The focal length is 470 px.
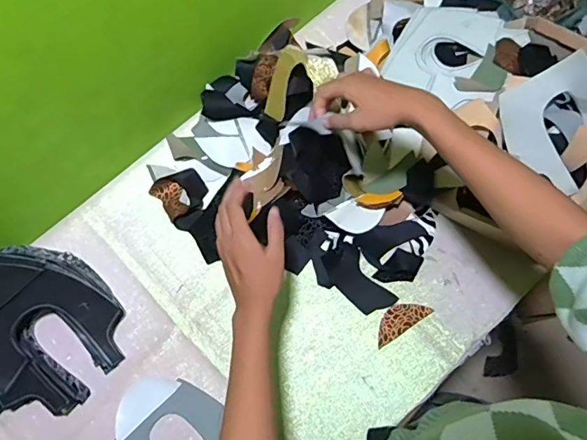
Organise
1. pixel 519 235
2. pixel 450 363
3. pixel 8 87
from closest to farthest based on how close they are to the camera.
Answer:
pixel 519 235, pixel 8 87, pixel 450 363

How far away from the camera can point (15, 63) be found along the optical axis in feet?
1.922

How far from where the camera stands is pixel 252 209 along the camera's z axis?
76.1cm

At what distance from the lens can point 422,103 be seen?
0.482 meters

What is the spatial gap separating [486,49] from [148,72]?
1.722ft

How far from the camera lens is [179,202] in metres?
0.777

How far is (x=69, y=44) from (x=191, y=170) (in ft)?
0.849

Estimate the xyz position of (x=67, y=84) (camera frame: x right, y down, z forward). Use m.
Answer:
(-0.303, -0.183, 0.648)

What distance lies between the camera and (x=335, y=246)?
74.3 centimetres

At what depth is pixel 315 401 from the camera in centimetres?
67.9

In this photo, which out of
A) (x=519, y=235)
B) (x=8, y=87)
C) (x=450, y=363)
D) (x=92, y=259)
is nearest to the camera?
(x=519, y=235)

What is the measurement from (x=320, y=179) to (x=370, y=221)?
0.103m

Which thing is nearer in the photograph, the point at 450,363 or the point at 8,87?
the point at 8,87

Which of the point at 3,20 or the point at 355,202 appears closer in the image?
the point at 3,20

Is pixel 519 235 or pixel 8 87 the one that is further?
pixel 8 87

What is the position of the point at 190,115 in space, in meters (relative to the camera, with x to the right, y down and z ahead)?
(-0.180, -0.185, 0.837)

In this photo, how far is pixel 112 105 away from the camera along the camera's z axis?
722mm

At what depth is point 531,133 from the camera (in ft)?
2.245

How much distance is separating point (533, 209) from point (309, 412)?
0.429 meters

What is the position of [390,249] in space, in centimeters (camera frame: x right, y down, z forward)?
(15.8, 4.8, 74.5)

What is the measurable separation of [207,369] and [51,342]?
24.2cm

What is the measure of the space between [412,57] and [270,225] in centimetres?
42.7

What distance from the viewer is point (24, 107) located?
2.076 feet
